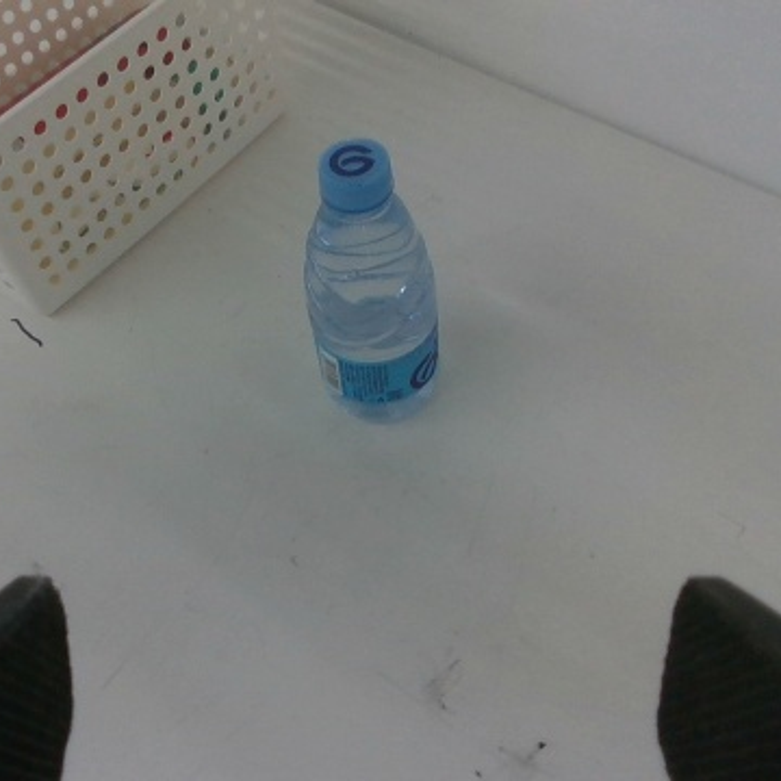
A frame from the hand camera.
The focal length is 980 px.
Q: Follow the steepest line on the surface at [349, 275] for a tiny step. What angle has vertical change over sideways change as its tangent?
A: 77 degrees
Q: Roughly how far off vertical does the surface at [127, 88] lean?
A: 5 degrees
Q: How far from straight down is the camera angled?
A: 35 degrees
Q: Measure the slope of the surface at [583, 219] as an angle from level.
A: 0 degrees
